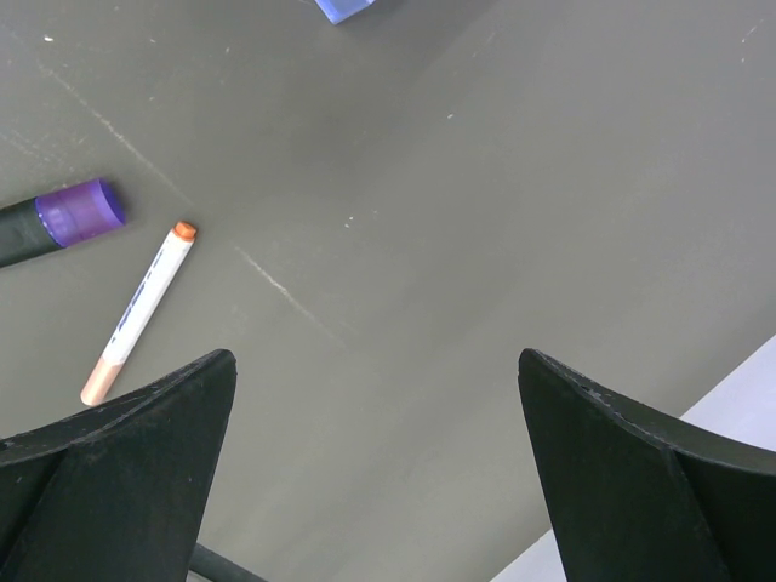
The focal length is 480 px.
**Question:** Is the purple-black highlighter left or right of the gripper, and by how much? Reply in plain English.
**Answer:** It's 16.6 cm left.

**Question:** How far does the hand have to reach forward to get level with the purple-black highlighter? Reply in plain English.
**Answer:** 9.5 cm in the pointing direction.

